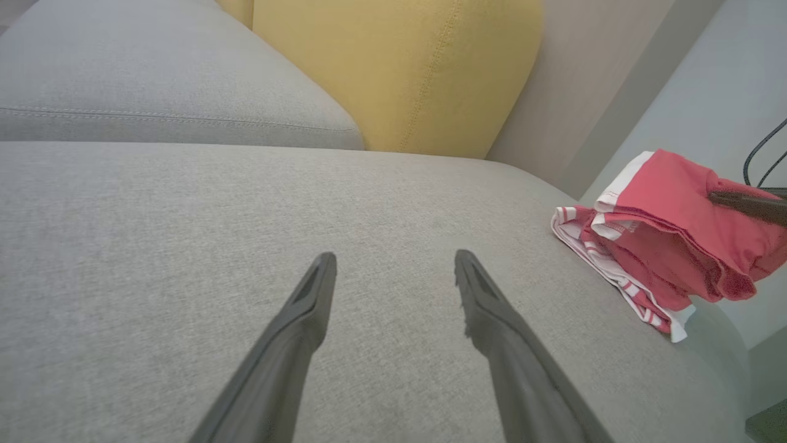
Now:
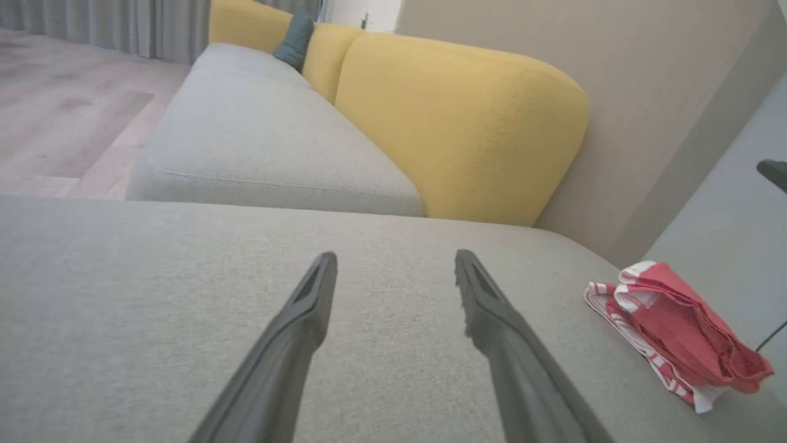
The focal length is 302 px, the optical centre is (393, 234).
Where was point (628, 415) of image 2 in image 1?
[612, 358]
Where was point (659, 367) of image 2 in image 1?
[632, 296]
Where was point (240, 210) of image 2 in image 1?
[82, 144]
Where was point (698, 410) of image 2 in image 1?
[675, 339]
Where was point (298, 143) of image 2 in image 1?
[192, 63]
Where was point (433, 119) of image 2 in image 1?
[367, 32]
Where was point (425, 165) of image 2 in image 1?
[362, 91]
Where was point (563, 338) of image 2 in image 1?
[534, 277]
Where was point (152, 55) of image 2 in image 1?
out of view
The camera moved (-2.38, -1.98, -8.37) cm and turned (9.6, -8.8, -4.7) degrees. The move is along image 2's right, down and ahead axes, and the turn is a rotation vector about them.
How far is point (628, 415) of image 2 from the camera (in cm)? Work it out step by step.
Match in image 1: (612, 358)
Lens distortion: too large to triangulate
Depth by eye ≈ 25.9 cm
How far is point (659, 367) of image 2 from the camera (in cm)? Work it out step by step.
Match in image 1: (632, 296)
Lens distortion: too large to triangulate
Depth by eye ≈ 32.2 cm
